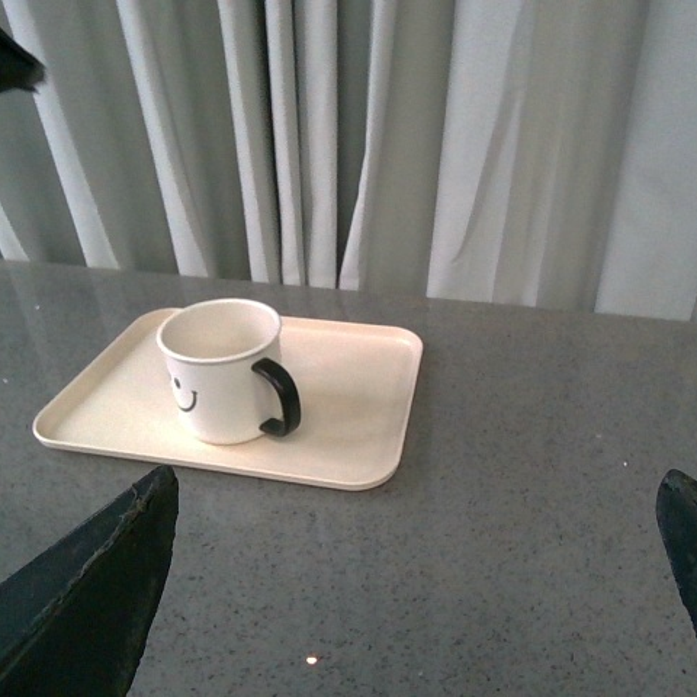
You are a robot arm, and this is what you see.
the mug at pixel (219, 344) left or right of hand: left
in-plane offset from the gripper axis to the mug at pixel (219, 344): left by 5 inches / down by 7 inches
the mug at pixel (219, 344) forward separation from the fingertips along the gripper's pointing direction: 14 inches
